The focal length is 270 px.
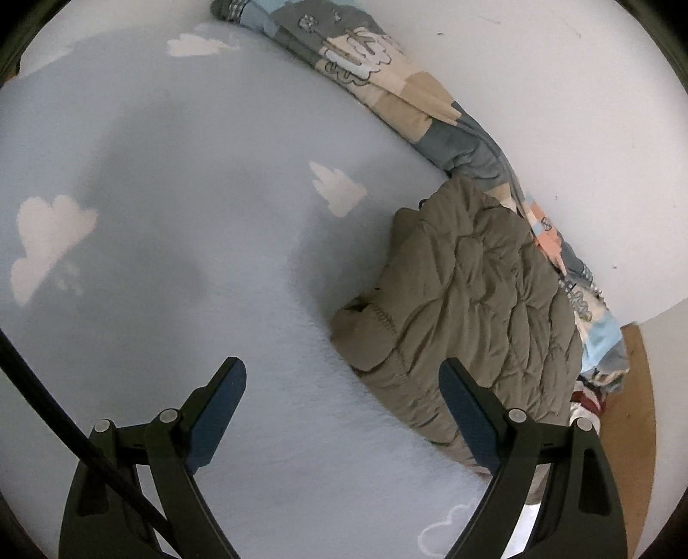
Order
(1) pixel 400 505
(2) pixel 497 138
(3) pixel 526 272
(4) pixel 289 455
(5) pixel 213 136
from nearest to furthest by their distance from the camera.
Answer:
(4) pixel 289 455
(1) pixel 400 505
(5) pixel 213 136
(3) pixel 526 272
(2) pixel 497 138

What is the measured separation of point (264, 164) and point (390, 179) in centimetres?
20.4

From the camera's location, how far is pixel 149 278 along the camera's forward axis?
15.5cm

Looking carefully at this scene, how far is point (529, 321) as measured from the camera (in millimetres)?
253

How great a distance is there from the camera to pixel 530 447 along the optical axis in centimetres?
5.1

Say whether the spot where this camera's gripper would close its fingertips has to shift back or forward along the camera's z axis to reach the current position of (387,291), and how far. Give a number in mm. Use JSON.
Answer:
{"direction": "forward", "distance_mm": 47}

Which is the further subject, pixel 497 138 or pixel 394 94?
pixel 497 138

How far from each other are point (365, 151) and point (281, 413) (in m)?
0.37

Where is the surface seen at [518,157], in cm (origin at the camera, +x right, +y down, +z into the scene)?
(63.3, -47.2, 71.8)

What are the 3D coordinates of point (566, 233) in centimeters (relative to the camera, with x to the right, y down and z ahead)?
(90.3, -22.1, 77.0)

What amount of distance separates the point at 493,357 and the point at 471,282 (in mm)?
68

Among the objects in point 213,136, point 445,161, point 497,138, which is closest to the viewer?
point 213,136

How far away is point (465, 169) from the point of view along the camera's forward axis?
474mm

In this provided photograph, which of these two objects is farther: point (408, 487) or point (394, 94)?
point (394, 94)

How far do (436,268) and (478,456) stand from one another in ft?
0.49

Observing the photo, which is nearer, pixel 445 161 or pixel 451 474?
pixel 451 474

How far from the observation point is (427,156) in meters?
0.49

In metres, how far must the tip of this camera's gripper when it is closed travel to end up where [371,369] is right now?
0.06

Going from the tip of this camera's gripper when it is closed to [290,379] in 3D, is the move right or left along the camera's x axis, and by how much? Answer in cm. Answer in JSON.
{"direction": "left", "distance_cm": 3.9}

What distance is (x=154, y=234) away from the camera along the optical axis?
6.52 inches

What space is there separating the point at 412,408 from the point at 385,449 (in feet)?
0.20

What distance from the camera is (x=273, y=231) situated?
0.23 meters

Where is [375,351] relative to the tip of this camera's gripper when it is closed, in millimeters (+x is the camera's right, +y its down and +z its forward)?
(21, 6, 38)

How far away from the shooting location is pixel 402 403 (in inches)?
7.26

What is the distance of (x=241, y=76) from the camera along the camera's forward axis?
0.29 meters

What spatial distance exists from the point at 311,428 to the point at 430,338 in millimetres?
111

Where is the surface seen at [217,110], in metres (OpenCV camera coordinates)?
(-0.149, -0.212, 0.240)
